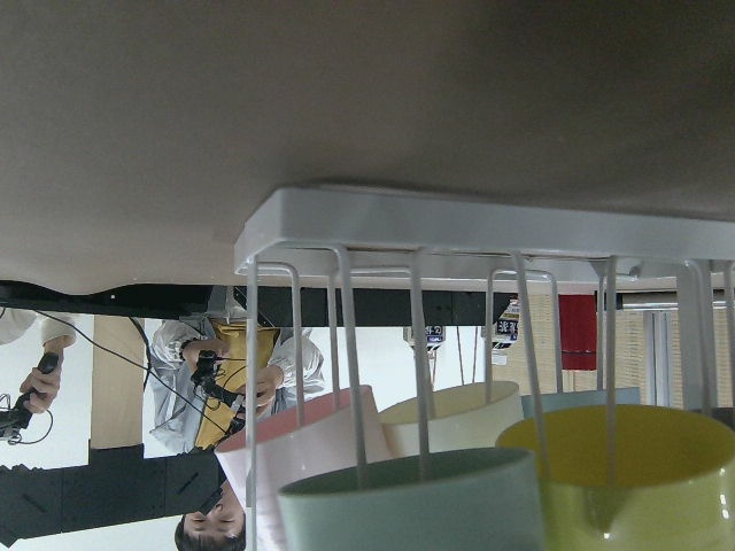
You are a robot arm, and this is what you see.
Point (536, 247) lies at roughly 16cm from the camera.
When point (447, 23) and point (204, 235) are compared by distance to the camera, the closer is point (447, 23).
In the comparison between point (397, 136) and point (453, 301), the closer to the camera is point (397, 136).
The actual distance between point (24, 46) and point (204, 235) is close to 16cm.
Of point (24, 46) and point (457, 201), the camera is farther from point (457, 201).
Straight-line distance, point (457, 201) to point (453, 301): 57cm.
